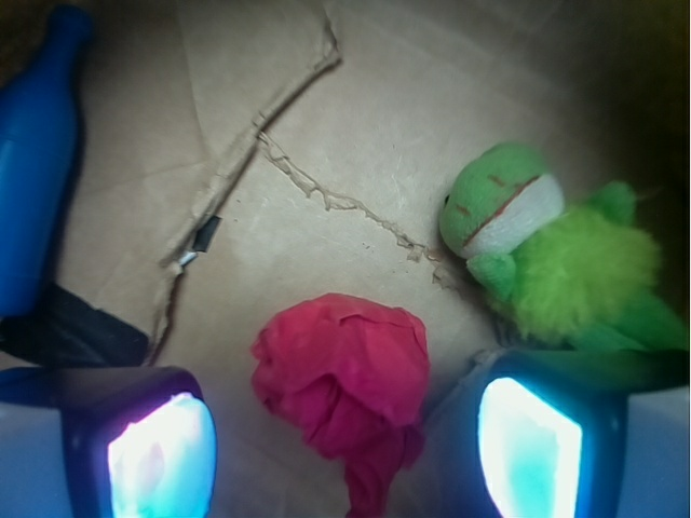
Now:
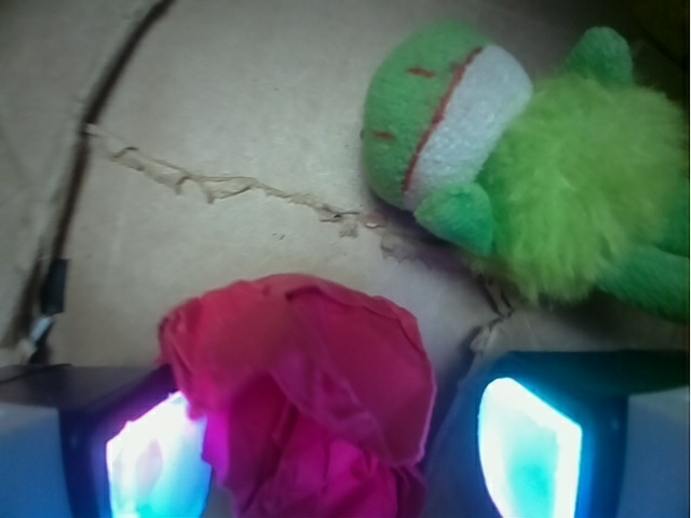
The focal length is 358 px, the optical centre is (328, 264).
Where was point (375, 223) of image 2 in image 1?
[434, 257]
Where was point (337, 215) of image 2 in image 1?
[410, 244]
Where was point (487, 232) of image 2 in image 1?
[508, 287]
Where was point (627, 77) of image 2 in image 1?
[626, 219]
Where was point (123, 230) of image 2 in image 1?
[263, 210]
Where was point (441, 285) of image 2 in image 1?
[466, 313]
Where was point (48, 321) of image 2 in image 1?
[193, 254]
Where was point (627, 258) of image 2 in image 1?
[588, 327]
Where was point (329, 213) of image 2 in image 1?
[405, 241]
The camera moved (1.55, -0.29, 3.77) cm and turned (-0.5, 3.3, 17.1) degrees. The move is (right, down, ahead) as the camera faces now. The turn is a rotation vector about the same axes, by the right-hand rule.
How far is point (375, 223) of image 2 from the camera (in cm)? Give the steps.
In image 1: (434, 257)
Lens distortion: small
With the camera's turn undone = (434, 257) rotated by (0.5, -3.3, -17.1) degrees = (405, 227)
Parallax in x = 405 - 375 = 30 px
Pixels from centre = 405 - 328 = 77 px
Depth = (focal length · move right - pixels from centre · move ahead) / parallax = (358 · 1.55 - 77 · 3.77) / 30 = (554.9 - 290.29) / 30 = 264.61 / 30 = 8.8 cm
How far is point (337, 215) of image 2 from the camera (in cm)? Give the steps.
In image 1: (410, 244)
Lens distortion: small
With the camera's turn undone = (410, 244) rotated by (0.5, -3.3, -17.1) degrees = (379, 221)
Parallax in x = 379 - 337 = 42 px
Pixels from centre = 379 - 328 = 51 px
Depth = (focal length · move right - pixels from centre · move ahead) / parallax = (358 · 1.55 - 51 · 3.77) / 42 = (554.9 - 192.27) / 42 = 362.63 / 42 = 8.6 cm
